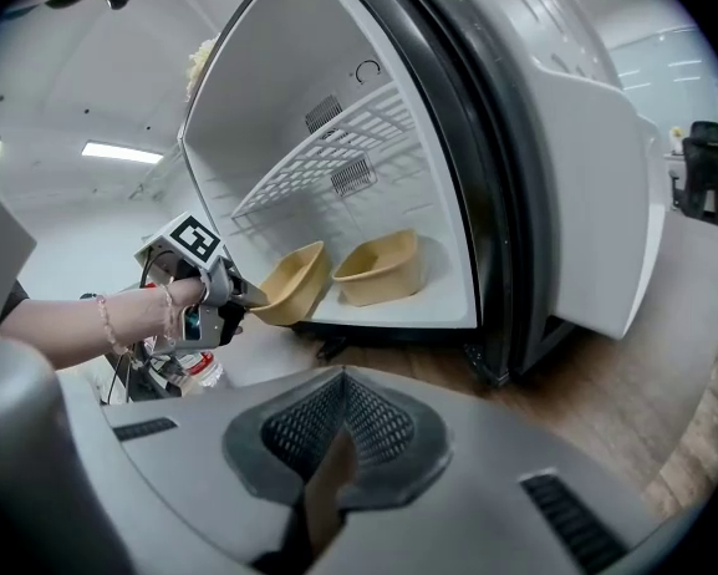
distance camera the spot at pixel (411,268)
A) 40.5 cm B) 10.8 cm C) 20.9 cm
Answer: C
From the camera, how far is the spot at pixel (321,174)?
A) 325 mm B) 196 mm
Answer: A
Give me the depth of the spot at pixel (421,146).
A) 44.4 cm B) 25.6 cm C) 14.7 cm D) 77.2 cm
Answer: B
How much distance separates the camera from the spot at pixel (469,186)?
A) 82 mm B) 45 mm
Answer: A
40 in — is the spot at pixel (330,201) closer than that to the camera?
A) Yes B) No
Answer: A
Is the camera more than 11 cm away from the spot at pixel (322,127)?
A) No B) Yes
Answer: B
